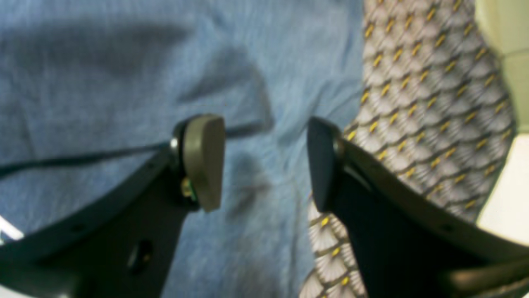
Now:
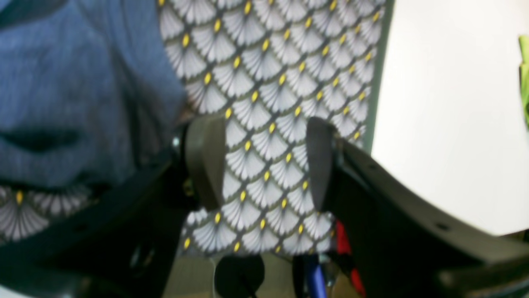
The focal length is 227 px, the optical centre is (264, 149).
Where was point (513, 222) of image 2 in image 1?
out of view
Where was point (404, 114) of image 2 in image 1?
out of view
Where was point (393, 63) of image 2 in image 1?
out of view
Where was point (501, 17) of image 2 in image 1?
out of view
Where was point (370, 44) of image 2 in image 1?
out of view
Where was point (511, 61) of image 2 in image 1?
out of view
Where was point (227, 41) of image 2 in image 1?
out of view
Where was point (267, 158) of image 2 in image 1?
out of view
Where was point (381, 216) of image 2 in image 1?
on the gripper
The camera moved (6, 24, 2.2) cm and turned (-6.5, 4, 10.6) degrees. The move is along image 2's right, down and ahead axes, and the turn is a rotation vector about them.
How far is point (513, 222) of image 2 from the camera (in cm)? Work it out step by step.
Same point in image 1: out of view, so can't triangulate
Depth ≈ 37.6 cm
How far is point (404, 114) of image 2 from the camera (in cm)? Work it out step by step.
Same point in image 1: out of view, so can't triangulate
Depth ≈ 25.0 cm
